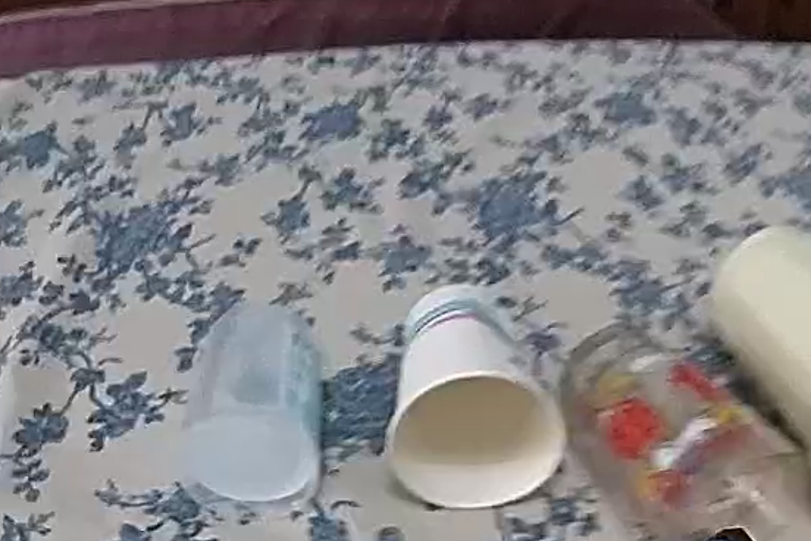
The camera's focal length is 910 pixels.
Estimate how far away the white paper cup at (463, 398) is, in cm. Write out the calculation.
True span ~ 6.6 cm
Opposite edges: (397, 388), (561, 415)
Span in pixels = sqrt((561 - 397)**2 + (415 - 388)**2) = 166 px
Depth = focal length * true span / span in pixels = 910 * 6.6 / 166 = 36.2 cm
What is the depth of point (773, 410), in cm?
40.0
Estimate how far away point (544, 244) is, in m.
0.53
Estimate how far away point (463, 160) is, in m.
0.62
